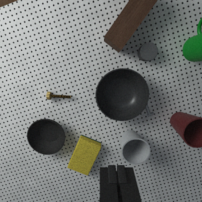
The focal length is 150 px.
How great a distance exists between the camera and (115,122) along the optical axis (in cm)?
45.5

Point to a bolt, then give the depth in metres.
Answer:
(51, 95), 0.422 metres

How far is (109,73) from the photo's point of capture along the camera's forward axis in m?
0.384

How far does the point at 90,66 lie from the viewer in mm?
422

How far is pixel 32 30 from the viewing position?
403 millimetres

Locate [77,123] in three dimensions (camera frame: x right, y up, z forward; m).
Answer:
(-0.072, -0.069, 0.456)

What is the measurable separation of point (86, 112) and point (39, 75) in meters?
0.176

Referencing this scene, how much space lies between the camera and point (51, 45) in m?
0.411

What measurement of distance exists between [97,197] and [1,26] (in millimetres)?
608

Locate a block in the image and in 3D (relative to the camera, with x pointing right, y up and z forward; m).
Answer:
(127,23), at (0.061, 0.179, 0.343)

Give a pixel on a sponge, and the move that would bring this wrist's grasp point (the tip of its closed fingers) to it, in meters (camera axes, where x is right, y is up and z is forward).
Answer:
(85,155), offset (-0.060, -0.106, 0.329)

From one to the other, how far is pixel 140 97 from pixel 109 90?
0.091 m

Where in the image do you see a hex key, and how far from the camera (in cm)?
(149, 111), 43.9 cm

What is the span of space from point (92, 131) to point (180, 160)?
0.980 feet

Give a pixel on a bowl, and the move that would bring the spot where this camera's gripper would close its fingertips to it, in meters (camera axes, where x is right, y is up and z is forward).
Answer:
(122, 94), offset (0.051, 0.076, 0.318)

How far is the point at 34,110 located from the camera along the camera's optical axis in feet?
1.472

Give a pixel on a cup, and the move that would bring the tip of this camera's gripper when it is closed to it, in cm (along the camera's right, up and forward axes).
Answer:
[134, 147], offset (8.9, -8.4, 33.4)

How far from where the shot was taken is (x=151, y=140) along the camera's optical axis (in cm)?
46.6

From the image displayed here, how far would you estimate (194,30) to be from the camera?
1.318 feet

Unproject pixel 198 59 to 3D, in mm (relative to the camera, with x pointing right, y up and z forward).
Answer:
(245, 104, 376)
